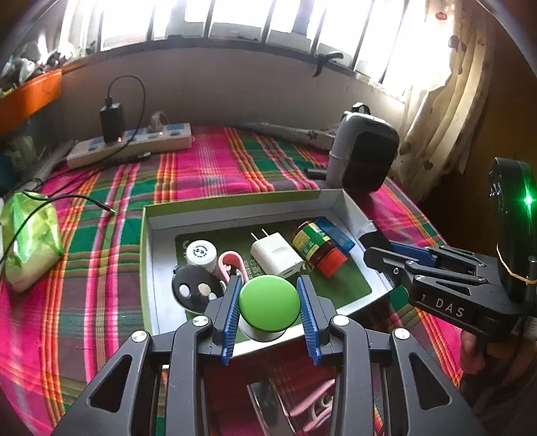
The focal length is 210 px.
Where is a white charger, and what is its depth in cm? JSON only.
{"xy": [273, 252], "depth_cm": 18.7}
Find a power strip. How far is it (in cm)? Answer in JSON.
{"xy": [176, 137], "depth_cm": 30.9}
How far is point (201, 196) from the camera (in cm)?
24.8
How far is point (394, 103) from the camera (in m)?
0.541
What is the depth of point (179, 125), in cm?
34.5
